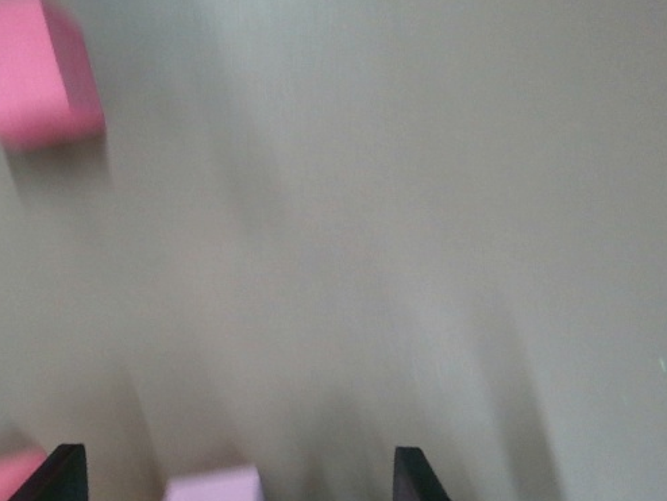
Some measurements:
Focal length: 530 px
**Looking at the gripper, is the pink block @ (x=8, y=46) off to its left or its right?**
Left

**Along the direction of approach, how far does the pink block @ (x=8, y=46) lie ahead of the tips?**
11.4 centimeters

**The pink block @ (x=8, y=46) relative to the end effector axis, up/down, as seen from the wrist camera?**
Up 17.0 centimeters

